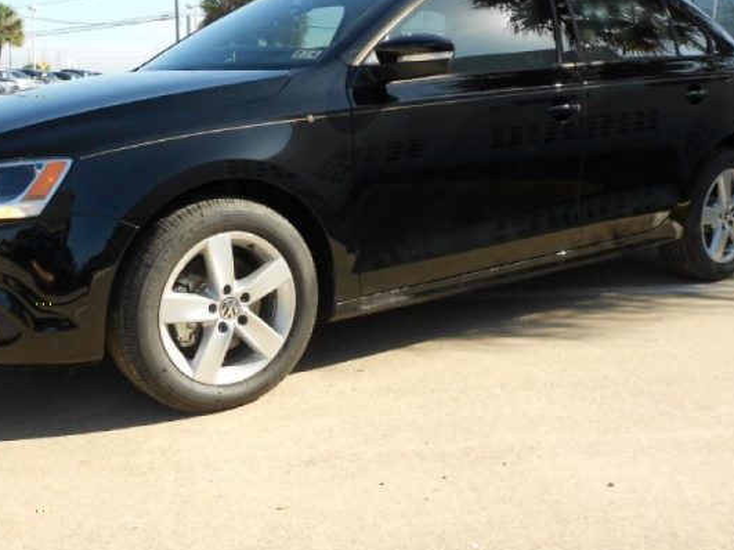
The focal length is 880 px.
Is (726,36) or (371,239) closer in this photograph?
(371,239)

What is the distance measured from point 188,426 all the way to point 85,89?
4.48 feet

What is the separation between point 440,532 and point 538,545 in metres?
0.26

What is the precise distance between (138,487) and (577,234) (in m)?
2.31

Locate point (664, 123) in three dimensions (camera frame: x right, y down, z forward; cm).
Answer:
(144, -74, 435)

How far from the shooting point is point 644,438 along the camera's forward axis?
305 centimetres

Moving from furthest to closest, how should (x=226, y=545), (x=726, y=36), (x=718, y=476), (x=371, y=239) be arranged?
(x=726, y=36) → (x=371, y=239) → (x=718, y=476) → (x=226, y=545)

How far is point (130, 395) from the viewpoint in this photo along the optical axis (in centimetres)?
332

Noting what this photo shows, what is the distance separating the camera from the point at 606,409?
10.8 feet

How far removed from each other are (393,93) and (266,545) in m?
1.77

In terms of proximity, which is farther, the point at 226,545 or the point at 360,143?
the point at 360,143

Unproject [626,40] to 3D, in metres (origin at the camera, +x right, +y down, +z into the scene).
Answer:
(1.26, -1.14, 4.30)

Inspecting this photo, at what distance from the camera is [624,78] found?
4.16 metres

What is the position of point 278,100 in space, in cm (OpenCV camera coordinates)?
(-32, -63, 313)

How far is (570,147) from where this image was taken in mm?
3930

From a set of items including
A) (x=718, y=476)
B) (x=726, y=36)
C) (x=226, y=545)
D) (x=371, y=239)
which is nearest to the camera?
(x=226, y=545)

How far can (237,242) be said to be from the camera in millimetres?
3085

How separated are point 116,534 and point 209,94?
1.50 m

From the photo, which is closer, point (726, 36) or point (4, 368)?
point (4, 368)

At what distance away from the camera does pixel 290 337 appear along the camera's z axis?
10.7 feet

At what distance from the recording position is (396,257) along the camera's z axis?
345cm

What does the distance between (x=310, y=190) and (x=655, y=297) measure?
2388mm

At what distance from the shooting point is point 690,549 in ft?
7.88
